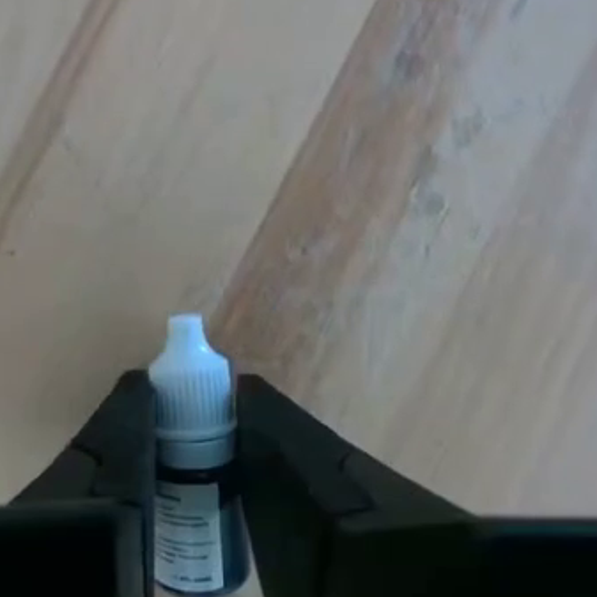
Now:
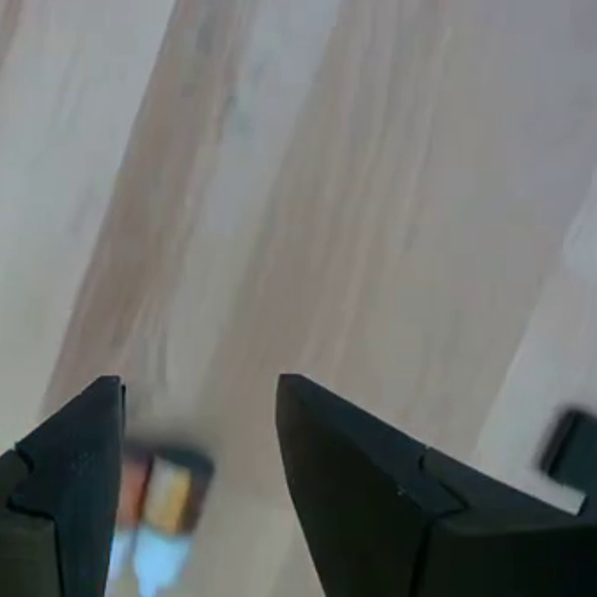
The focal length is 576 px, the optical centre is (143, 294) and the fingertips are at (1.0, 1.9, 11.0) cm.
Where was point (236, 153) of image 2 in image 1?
[418, 243]
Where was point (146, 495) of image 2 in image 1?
out of view
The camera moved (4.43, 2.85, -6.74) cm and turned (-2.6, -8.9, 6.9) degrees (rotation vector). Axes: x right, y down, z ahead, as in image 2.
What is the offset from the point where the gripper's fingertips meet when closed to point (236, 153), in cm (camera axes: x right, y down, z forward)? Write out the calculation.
Same point in image 1: (418, 243)
Lens distortion: small
With the camera's turn undone = (418, 243) rotated by (2.6, 8.9, -6.9) degrees = (529, 169)
Parallax in x = 529 - 236 = 293 px
Pixels from centre = 529 - 143 = 386 px
Depth = (focal length · move right - pixels from centre · move ahead) / parallax = (576 · 4.43 - 386 · (-6.74)) / 293 = (2551.68 - (-2601.64)) / 293 = 5153.32 / 293 = 17.6 cm
Right of the camera = (x - centre x) · depth / focal length = (236 - 143) · 17.6 / 576 = 2.8 cm
Down from the camera = (y - centre y) · depth / focal length = (153 - 294) · 17.6 / 576 = -4.3 cm
From the fingertips = (right, down, depth) - fingertips = (2.8, -4.3, 17.6) - (1.0, 1.9, 11.0) = (1.8, -6.2, 6.6) cm
Between the fingers? no
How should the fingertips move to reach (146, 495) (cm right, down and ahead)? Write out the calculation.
Same point in image 1: out of view, so can't triangulate
Depth ≈ 17.3 cm
Right of the camera = (x - centre x) · depth / focal length = (146 - 143) · 17.3 / 576 = 0.1 cm
Down from the camera = (y - centre y) · depth / focal length = (495 - 294) · 17.3 / 576 = 6.0 cm
From the fingertips = (right, down, depth) - fingertips = (0.1, 6.0, 17.3) - (1.0, 1.9, 11.0) = (-0.9, 4.1, 6.3) cm
Between the fingers? no
